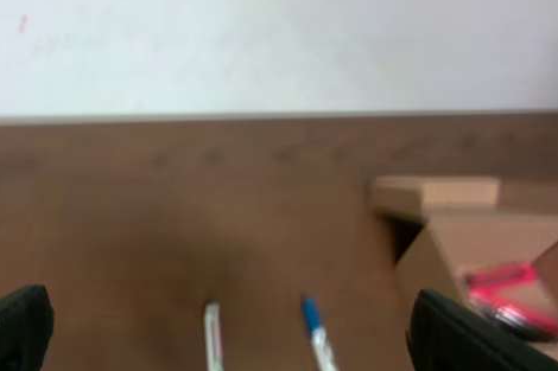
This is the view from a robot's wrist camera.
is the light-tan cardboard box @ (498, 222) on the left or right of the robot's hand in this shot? right
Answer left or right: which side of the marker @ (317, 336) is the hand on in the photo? left
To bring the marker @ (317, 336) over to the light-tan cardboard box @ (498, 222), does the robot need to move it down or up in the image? up
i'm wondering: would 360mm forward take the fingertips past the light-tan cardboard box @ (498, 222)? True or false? true
